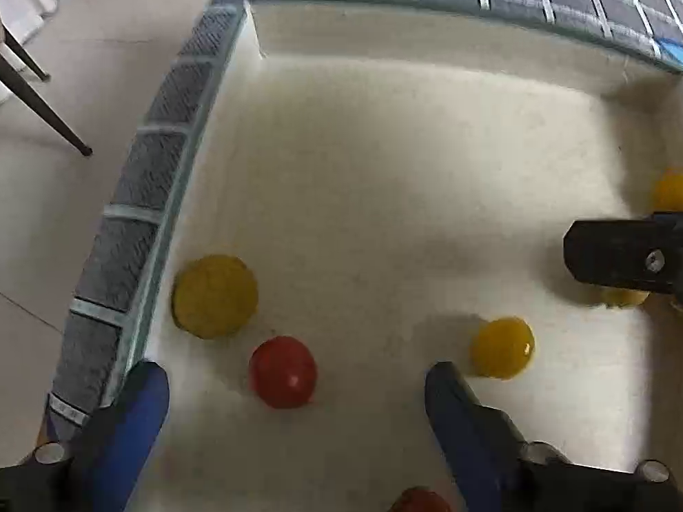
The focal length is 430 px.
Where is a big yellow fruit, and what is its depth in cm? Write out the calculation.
Pixel: (215, 295)
Edges: (169, 297), (258, 297)
Apparent span = 258 - 169 = 89 px
Real span: about 2.8 cm
Distance = focal length * real span / apparent span = 430 * 2.8 / 89 = 13.5 cm
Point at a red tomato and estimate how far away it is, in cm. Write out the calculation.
Pixel: (282, 372)
Edges: (283, 335), (283, 409)
Apparent span = 409 - 335 = 74 px
Real span: about 2.2 cm
Distance = focal length * real span / apparent span = 430 * 2.2 / 74 = 12.8 cm
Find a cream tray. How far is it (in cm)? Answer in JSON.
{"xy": [430, 87], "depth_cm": 16.9}
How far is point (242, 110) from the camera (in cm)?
17.4
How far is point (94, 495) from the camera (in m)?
0.064
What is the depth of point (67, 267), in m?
0.817
